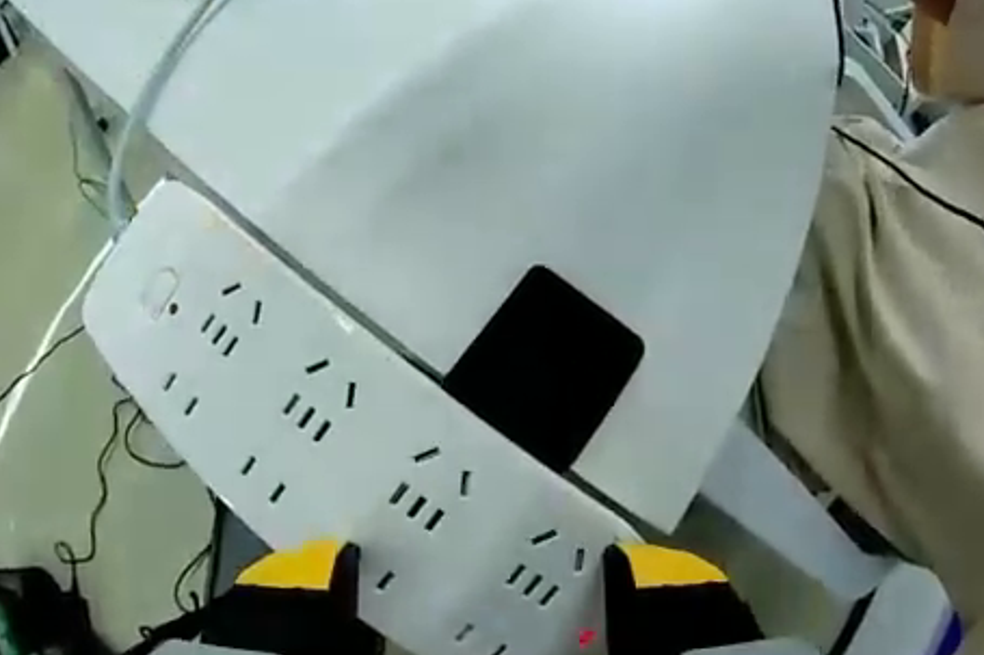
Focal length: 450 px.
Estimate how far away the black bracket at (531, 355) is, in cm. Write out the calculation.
Real span ≈ 5.0 cm
Edge pixels: (487, 323), (607, 411)
Span in the image = sqrt((607 - 487)^2 + (411 - 323)^2) = 149 px
Depth = focal length * real span / span in the image = 450 * 5.0 / 149 = 15.1 cm
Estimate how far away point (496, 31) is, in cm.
19.2
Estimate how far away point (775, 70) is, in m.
0.209
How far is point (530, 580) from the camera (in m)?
0.119
